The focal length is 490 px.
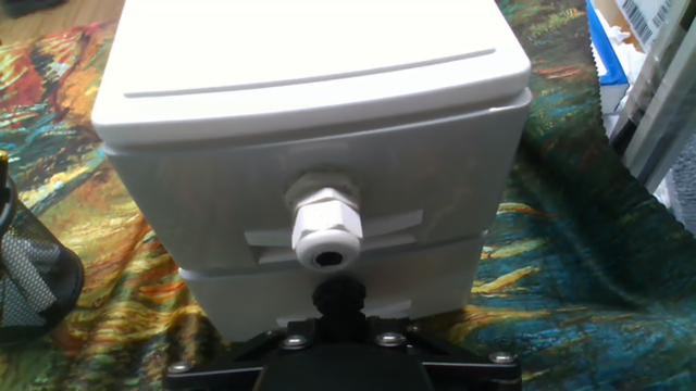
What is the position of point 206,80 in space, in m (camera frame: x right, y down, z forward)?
(-0.055, -0.042, 0.186)

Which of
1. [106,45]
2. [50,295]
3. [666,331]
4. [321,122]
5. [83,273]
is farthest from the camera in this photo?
[106,45]

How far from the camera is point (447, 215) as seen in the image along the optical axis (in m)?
0.235

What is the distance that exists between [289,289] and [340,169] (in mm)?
101

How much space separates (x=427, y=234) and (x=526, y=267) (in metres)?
0.140

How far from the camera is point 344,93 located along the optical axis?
182 mm

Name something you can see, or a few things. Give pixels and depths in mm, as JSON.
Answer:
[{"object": "handle", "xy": [325, 230], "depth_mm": 178}]

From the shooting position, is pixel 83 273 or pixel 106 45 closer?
pixel 83 273

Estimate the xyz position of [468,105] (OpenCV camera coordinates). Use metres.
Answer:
(0.045, -0.032, 0.187)

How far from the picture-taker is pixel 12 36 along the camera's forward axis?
0.577m

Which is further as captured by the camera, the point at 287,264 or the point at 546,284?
the point at 546,284

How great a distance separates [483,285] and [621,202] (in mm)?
104

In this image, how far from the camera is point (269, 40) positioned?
201mm

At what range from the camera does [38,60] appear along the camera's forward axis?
21.30 inches

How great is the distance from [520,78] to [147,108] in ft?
0.459

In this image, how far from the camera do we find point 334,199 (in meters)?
0.188

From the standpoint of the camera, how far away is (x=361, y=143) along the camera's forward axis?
0.187 meters

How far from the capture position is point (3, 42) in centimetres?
56.7
